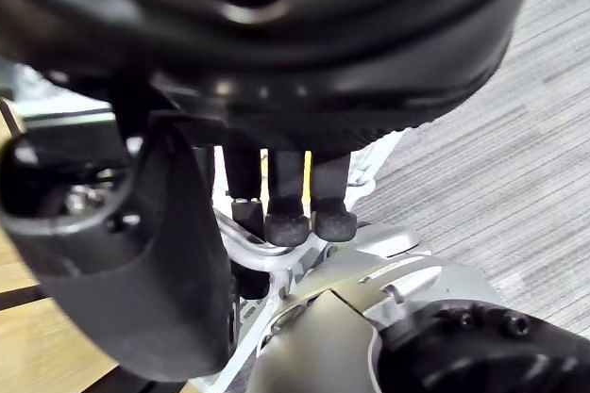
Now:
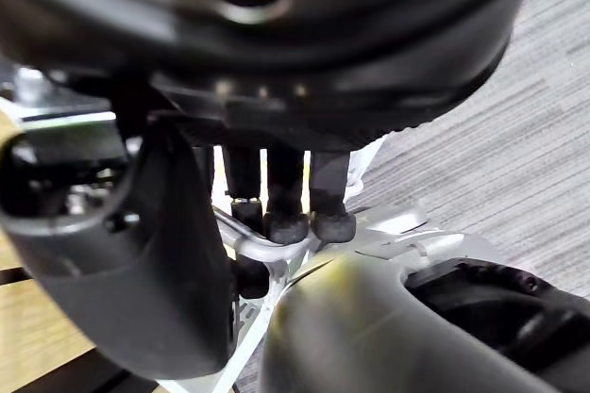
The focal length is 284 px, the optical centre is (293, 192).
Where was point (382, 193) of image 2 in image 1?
[380, 208]
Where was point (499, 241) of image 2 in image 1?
[490, 255]
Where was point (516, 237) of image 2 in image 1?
[505, 251]
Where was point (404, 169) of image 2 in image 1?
[400, 185]
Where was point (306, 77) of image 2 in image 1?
on the gripper
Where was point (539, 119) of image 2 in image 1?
[521, 140]
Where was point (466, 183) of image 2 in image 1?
[458, 199]
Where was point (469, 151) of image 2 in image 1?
[460, 169]
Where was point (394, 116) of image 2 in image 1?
on the gripper
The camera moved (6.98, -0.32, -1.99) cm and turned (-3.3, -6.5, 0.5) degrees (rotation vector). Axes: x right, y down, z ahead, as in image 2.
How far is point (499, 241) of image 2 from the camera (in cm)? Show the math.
Match in image 1: (490, 255)
Lens distortion: small
With the camera's turn undone = (490, 255) rotated by (3.3, 6.5, -0.5) degrees = (540, 241)
Parallax in x = 540 - 499 = 41 px
Pixels from centre = 540 - 293 = 247 px
Depth = (focal length * move right - pixels from centre * move ahead) / parallax = (284 * 6.98 - 247 * (-1.99)) / 41 = (1982.32 - (-491.53)) / 41 = 2473.85 / 41 = 60.3 cm
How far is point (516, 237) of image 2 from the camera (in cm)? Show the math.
Match in image 1: (505, 251)
Lens distortion: small
With the camera's turn undone = (505, 251) rotated by (3.3, 6.5, -0.5) degrees = (558, 237)
Parallax in x = 558 - 516 = 42 px
Pixels from centre = 558 - 293 = 265 px
Depth = (focal length * move right - pixels from centre * move ahead) / parallax = (284 * 6.98 - 265 * (-1.99)) / 42 = (1982.32 - (-527.35)) / 42 = 2509.67 / 42 = 59.8 cm
